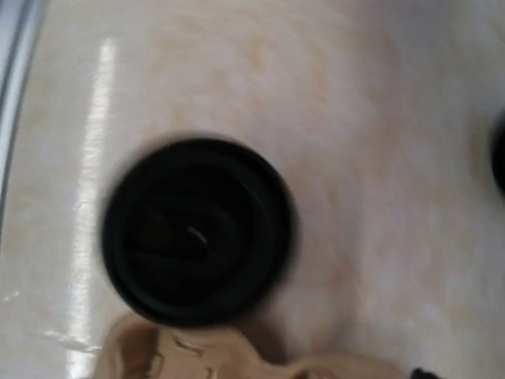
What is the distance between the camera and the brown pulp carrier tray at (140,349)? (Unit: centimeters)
About 25.9 cm from the camera.
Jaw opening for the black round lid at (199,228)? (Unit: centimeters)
My estimate is 8.1 cm.
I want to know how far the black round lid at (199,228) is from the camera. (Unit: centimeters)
16.6 cm, roughly.
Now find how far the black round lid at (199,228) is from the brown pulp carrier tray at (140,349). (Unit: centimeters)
Just about 14.2 cm.
